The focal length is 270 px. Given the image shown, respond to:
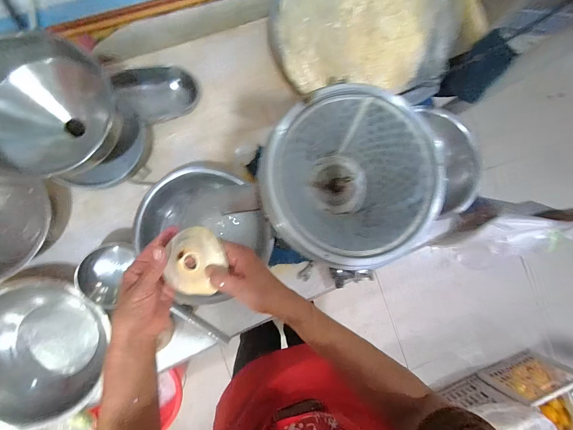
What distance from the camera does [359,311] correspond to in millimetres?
1365

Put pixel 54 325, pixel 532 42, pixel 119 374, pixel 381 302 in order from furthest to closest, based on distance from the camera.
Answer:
pixel 381 302, pixel 54 325, pixel 532 42, pixel 119 374

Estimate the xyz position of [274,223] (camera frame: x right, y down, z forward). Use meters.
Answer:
(-0.015, 0.010, 0.336)

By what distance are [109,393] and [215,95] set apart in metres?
0.689

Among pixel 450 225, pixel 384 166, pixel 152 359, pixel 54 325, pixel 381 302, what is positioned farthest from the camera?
pixel 381 302

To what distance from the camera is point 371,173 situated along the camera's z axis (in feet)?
1.392

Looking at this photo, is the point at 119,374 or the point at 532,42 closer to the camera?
the point at 119,374

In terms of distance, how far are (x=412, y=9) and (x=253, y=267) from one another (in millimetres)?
721

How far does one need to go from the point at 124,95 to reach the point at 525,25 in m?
0.899

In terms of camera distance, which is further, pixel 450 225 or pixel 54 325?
pixel 450 225

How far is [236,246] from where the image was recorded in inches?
13.49

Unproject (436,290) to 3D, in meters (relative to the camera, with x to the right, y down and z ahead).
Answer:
(0.772, 0.391, 1.390)

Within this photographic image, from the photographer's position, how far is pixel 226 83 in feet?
2.436

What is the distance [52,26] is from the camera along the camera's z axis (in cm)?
60.8

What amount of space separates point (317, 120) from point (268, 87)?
0.460 m

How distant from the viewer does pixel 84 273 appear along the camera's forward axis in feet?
1.965

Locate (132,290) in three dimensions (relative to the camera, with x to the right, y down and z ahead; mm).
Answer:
(-190, 93, 333)

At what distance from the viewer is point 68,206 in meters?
0.691

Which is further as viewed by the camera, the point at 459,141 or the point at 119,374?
the point at 459,141

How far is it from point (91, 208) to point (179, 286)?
19.63 inches

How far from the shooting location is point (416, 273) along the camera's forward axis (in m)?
1.394

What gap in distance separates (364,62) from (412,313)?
1.312 m

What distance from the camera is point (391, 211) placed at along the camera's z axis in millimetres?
391
